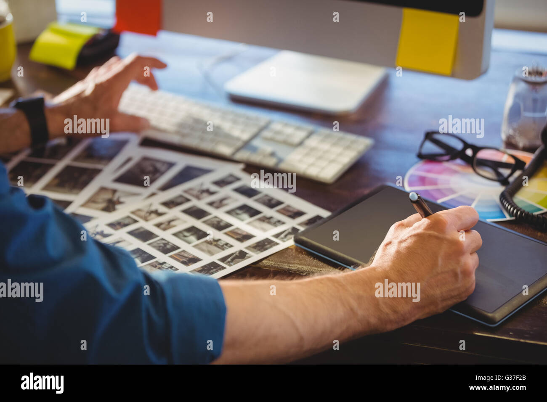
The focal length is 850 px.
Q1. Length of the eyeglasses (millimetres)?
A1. 129mm

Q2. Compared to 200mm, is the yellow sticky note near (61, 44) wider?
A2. nope

